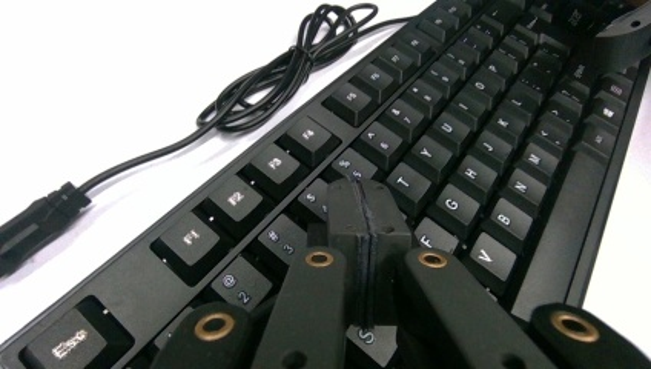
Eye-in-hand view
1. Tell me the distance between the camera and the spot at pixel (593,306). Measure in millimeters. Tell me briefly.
129 mm, roughly.
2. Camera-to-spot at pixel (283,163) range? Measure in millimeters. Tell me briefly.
It's about 121 mm away.
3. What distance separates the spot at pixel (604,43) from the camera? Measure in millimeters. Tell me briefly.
Estimated at 137 mm.
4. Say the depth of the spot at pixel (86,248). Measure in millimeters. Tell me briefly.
117 mm or so.
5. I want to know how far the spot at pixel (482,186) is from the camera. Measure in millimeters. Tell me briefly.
It's about 131 mm away.
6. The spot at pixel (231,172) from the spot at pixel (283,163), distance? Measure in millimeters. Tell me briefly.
Roughly 19 mm.
